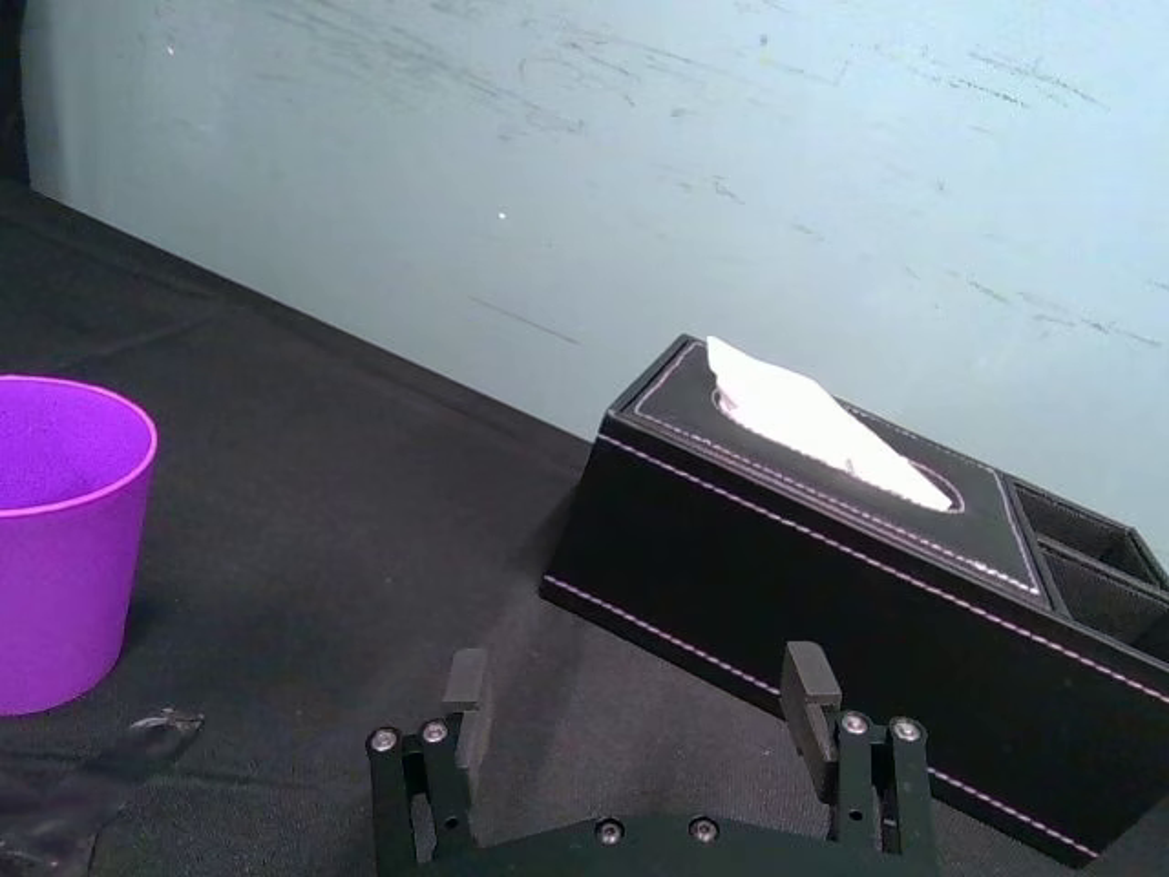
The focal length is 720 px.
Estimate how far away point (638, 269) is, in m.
0.656
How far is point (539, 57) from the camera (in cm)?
61.8
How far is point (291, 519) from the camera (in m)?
0.309
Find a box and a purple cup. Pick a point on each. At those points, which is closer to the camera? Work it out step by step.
Box: pixel (1000, 620), depth ≈ 24.7 cm
Purple cup: pixel (79, 446), depth ≈ 21.9 cm
Compare the depths: 21.9 < 24.7
Closer to the camera: purple cup
